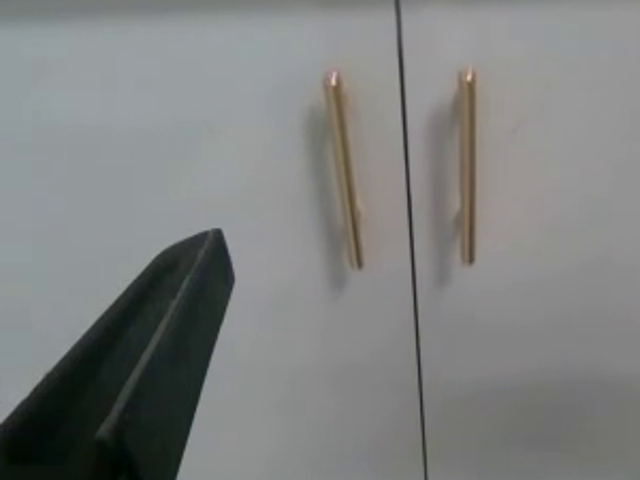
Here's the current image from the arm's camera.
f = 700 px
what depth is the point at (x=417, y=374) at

0.542 m

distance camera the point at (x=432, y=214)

0.444 m

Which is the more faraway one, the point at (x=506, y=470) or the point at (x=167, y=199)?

the point at (x=506, y=470)

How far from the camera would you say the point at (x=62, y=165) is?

0.446 m

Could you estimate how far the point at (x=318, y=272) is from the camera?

0.481 m

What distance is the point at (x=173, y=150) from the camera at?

0.432 m

